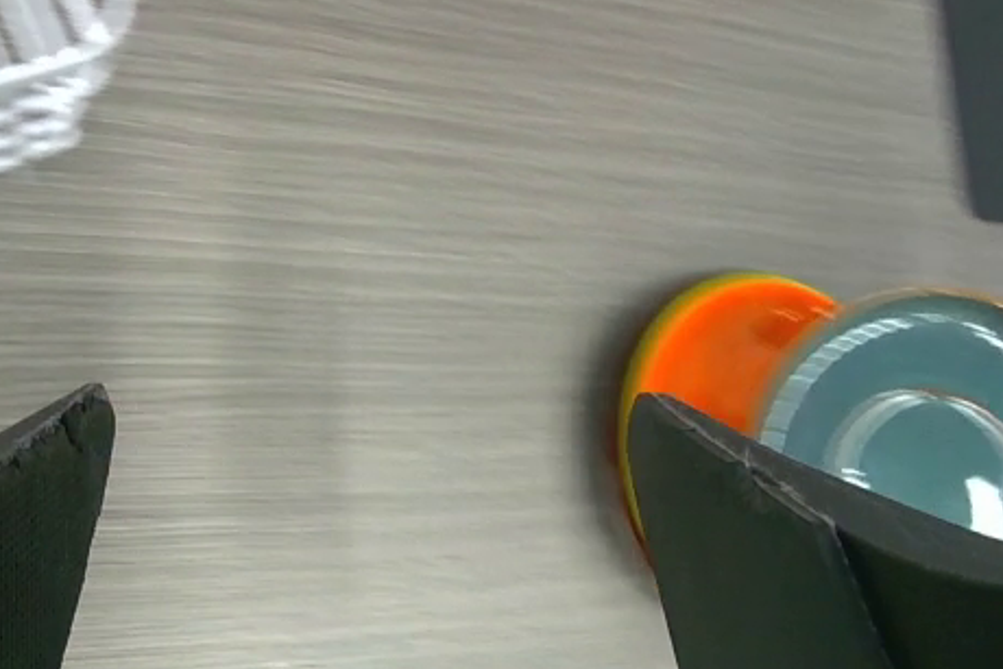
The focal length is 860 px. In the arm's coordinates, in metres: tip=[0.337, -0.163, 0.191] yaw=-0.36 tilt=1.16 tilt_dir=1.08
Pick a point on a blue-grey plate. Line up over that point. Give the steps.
Blue-grey plate: at (943, 402)
Where the gripper would land: (242, 480)
Error right in the picture: about 0.234 m
Error up in the picture: about 0.025 m
Picture right, in the arm's axes = (cos(yaw), sin(yaw)) = (cos(-0.36), sin(-0.36)) = (0.936, -0.352)
Picture up, in the arm's axes = (-sin(yaw), cos(yaw)) = (0.352, 0.936)
Move = error right * picture right + error up * picture up = 0.234 * (0.936, -0.352) + 0.025 * (0.352, 0.936) = (0.228, -0.059) m
New position = tip + move = (0.337, -0.163) + (0.228, -0.059) = (0.565, -0.222) m
Length of the move = sqrt(0.228^2 + (-0.059)^2) = 0.236 m
Lined up before moving (within 0.02 m)? 0.236 >= 0.02, so no
